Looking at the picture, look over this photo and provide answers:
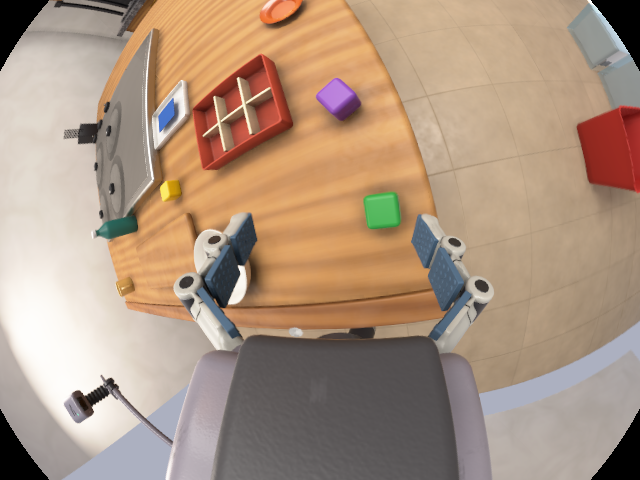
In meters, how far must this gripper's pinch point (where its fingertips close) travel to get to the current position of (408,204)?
0.225

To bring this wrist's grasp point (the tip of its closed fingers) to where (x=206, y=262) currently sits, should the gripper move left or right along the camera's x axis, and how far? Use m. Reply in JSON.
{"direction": "left", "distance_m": 0.066}

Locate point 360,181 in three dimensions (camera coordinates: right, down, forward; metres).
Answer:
(0.065, -0.094, 0.338)

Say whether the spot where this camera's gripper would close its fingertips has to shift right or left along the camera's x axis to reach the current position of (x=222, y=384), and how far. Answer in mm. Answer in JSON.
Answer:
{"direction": "left", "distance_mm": 32}

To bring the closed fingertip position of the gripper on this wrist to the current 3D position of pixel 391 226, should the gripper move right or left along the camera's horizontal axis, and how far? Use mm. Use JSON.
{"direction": "right", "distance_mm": 90}

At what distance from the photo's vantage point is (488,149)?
0.872m

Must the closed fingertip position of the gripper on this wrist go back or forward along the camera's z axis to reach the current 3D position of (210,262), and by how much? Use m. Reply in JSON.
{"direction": "back", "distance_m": 0.043}

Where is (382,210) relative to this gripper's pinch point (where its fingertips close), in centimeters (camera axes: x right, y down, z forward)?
(7.6, -3.1, 14.9)

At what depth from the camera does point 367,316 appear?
0.378 m

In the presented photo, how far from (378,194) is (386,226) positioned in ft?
0.150

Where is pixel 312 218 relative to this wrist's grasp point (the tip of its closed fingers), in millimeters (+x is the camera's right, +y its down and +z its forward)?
(-23, -29, 247)

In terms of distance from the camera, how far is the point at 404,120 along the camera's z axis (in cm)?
28.7

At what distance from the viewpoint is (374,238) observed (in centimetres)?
35.2

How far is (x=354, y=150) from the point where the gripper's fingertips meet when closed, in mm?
238

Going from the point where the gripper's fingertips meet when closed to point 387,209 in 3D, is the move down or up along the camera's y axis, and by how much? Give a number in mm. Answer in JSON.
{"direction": "up", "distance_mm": 33}

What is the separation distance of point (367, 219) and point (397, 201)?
0.162 feet

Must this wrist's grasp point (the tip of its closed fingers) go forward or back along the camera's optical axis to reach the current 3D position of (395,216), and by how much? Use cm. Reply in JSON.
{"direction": "forward", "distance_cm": 14.4}

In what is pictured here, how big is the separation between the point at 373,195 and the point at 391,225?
48 mm

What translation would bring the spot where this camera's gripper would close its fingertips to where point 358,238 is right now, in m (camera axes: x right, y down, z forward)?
(0.055, 0.006, 0.223)

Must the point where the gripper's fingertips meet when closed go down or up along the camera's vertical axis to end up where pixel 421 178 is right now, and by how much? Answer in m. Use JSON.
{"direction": "up", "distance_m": 0.085}
